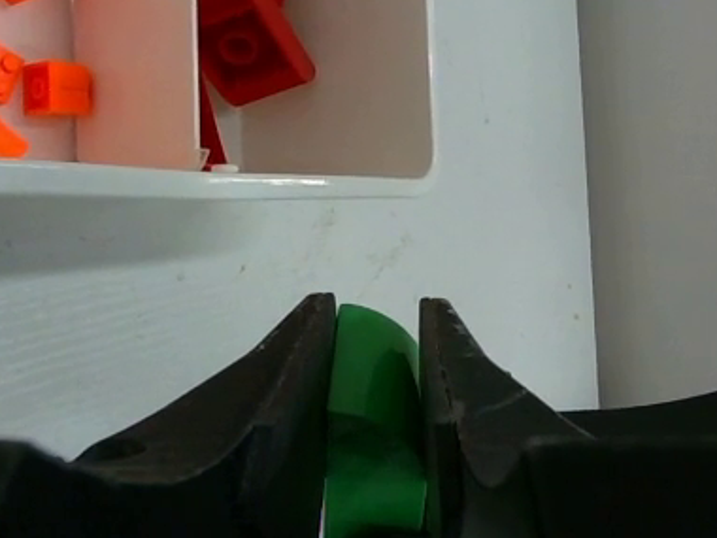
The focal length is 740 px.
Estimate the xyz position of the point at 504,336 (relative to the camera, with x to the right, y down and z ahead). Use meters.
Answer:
(0.102, 0.047, 0.508)

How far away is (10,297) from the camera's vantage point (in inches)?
9.62

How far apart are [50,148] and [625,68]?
0.536 metres

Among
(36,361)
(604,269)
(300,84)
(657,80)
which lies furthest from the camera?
(604,269)

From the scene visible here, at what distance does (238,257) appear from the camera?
0.318 m

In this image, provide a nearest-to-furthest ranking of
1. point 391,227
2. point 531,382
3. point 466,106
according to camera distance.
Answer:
1. point 391,227
2. point 466,106
3. point 531,382

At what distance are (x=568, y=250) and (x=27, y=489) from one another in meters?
0.593

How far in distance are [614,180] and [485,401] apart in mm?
615

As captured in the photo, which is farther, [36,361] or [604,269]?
[604,269]

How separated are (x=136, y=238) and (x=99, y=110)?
5.5 centimetres

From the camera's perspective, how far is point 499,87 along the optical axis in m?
0.501

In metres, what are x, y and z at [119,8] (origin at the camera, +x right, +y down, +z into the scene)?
(-0.074, -0.082, 0.232)

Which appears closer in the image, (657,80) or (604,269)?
(657,80)

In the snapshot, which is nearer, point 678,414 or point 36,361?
point 678,414

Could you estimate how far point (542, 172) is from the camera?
55.5 cm

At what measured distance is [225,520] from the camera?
2.60 inches

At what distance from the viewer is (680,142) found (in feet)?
2.018

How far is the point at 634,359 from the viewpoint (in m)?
0.670

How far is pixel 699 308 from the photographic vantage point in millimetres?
627

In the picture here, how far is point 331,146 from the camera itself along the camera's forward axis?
11.36 inches

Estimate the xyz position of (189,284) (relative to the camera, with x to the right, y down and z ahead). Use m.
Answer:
(-0.066, 0.006, 0.299)

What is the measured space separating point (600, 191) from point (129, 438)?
0.641 meters

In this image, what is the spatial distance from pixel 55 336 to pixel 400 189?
0.126 metres
